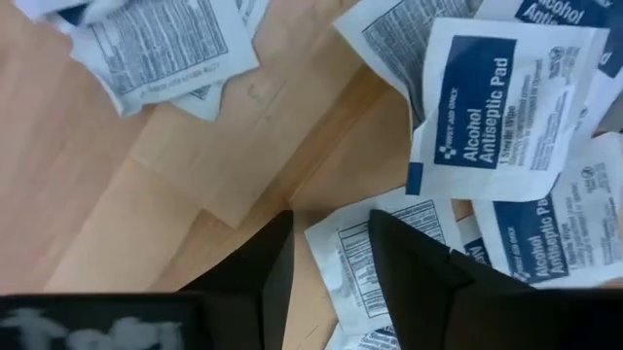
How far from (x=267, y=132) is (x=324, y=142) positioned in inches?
0.74

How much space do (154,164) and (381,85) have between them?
0.078m

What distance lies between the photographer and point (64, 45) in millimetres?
95

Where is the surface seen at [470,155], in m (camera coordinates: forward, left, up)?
(0.095, -0.048, 0.006)

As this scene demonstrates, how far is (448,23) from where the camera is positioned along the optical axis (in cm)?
8.7

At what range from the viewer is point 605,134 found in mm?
101

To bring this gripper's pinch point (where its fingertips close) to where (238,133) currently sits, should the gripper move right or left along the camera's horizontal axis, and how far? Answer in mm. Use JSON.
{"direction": "left", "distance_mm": 33}

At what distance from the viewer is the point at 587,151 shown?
0.334ft

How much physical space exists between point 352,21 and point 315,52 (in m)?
0.014

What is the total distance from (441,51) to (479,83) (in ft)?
0.048

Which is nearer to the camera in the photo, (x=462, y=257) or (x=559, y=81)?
(x=462, y=257)

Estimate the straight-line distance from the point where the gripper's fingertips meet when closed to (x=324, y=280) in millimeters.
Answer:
21

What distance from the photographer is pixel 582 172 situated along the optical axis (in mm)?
104

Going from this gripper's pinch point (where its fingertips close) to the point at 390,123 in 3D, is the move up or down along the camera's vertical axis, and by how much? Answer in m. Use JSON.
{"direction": "up", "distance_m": 0.035}

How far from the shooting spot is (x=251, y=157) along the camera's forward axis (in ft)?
0.344

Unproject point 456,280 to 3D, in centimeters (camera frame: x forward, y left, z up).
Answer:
(6.1, -2.9, -2.1)

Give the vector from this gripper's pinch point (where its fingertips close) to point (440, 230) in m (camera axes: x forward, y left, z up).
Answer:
(0.001, -0.035, -0.001)

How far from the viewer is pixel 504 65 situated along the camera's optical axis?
3.54 inches

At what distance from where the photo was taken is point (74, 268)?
116 mm

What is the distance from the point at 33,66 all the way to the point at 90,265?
0.227 feet

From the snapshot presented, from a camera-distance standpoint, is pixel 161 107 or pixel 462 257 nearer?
pixel 462 257

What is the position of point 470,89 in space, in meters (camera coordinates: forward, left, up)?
(0.091, -0.047, 0.024)

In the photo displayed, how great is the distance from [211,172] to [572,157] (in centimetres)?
11.7

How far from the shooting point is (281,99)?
0.327ft
